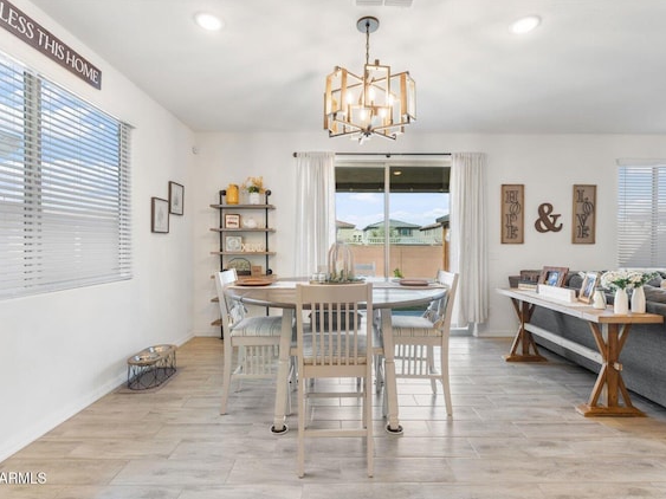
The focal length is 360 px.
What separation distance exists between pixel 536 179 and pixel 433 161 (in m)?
1.33

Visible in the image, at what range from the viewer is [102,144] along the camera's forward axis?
9.28ft

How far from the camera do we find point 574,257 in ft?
14.9

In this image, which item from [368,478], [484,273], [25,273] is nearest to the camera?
[368,478]

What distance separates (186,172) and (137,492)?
11.3 ft

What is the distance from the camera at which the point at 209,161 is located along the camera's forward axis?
457 centimetres

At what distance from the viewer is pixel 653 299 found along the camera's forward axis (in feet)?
8.17

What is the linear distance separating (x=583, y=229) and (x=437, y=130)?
2276 mm

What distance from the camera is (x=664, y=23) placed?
2.24 meters

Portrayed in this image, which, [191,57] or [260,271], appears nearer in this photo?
[191,57]

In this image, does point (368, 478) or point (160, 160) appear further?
point (160, 160)

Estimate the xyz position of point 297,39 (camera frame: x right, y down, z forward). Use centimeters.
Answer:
(-24, -146, 248)

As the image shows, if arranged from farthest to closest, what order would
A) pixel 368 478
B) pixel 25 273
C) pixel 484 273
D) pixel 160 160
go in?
pixel 484 273
pixel 160 160
pixel 25 273
pixel 368 478

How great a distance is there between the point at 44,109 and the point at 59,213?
0.65m

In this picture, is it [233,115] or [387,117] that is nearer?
[387,117]

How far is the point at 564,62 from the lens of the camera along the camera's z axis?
108 inches

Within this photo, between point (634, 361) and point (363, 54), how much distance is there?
302cm

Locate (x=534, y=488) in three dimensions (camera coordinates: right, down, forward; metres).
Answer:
(0.96, 1.14, 1.70)

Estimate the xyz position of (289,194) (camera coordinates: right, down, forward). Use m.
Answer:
(-0.55, -0.70, 4.55)

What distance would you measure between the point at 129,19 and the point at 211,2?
0.60 metres

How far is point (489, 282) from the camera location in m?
4.52

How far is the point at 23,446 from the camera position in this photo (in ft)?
6.73

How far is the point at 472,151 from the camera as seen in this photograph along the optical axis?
452cm
